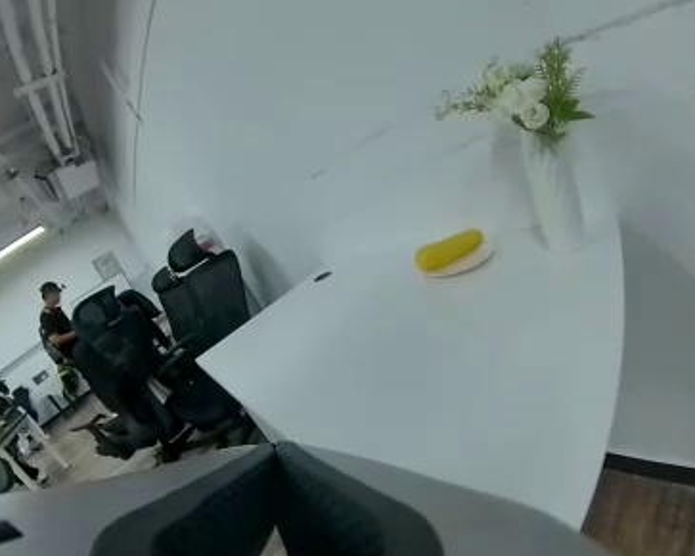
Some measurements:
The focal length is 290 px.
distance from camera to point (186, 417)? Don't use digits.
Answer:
four feet
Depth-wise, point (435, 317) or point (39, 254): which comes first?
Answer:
point (435, 317)
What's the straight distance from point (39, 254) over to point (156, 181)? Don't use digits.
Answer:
twelve feet
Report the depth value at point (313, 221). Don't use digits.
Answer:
four feet
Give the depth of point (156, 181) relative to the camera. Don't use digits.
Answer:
seven feet
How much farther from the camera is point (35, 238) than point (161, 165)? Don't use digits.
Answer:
five feet
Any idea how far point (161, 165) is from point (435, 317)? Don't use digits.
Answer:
seven feet
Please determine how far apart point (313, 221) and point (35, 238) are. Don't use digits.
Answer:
eighteen feet
